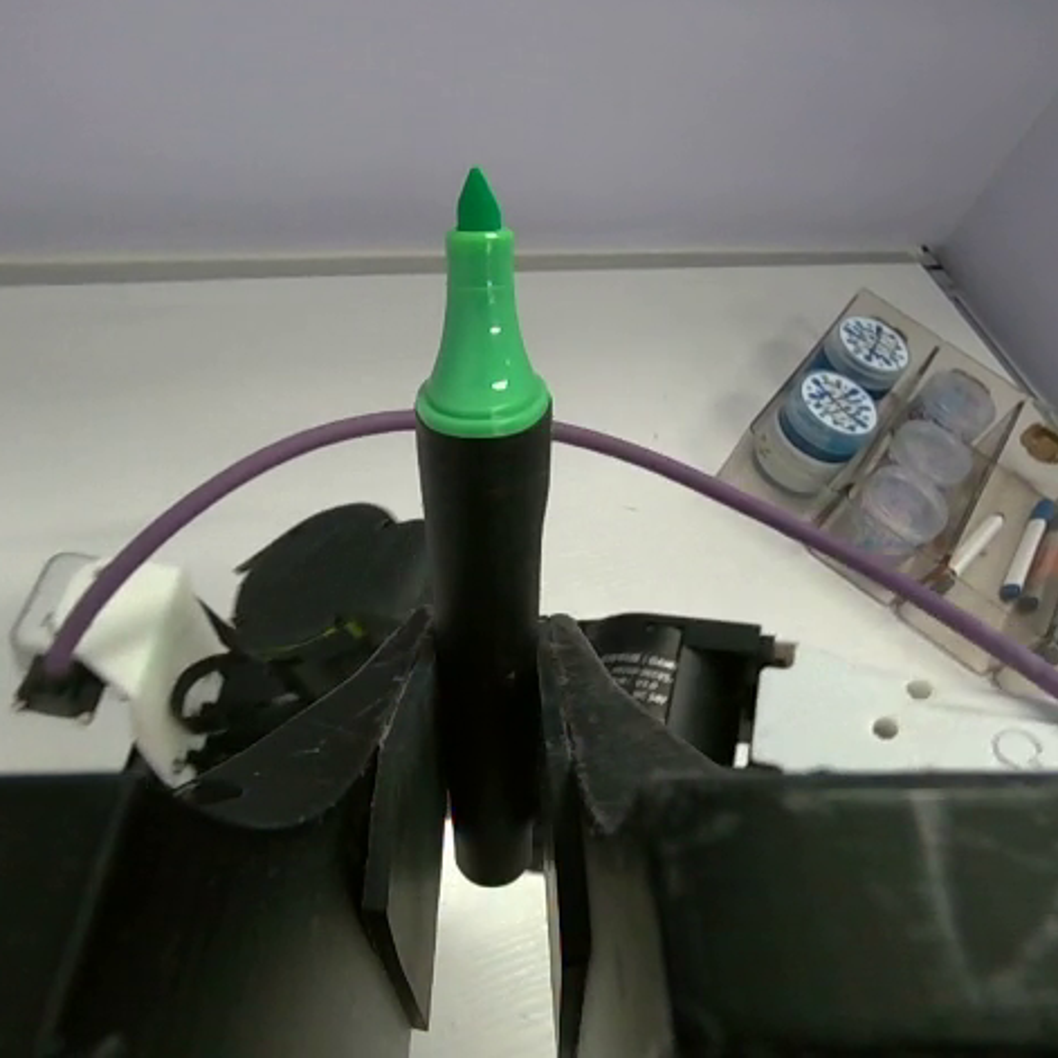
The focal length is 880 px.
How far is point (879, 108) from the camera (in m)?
0.765
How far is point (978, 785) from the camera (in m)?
0.035
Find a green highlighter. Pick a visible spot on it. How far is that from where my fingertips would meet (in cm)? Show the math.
Where the fingertips would meet: pixel (495, 627), depth ≈ 14.9 cm
Green highlighter: pixel (486, 407), depth ≈ 10.1 cm
Ahead = object depth - fingertip depth = 10.1 - 14.9 = -4.8 cm
Right of the fingertips ≈ 0.1 cm
Down from the fingertips ≈ -3.0 cm
Distance = sqrt(ahead^2 + right^2 + down^2) = sqrt((-4.8)^2 + 0.1^2 + (-3.0)^2) = 5.7 cm
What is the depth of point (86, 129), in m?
0.562
